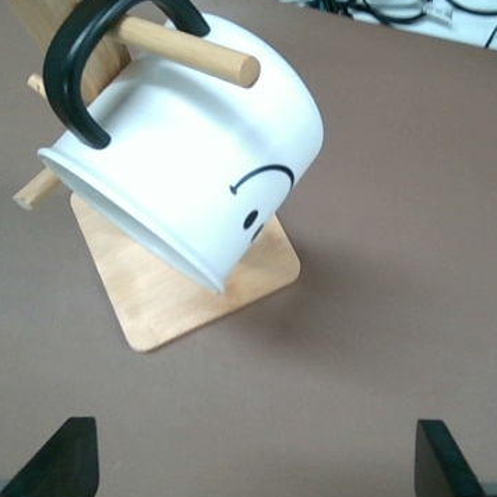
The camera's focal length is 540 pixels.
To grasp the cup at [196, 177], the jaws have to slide left.
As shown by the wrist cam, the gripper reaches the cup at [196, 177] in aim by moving up.
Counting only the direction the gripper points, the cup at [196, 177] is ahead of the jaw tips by 3.9 cm.
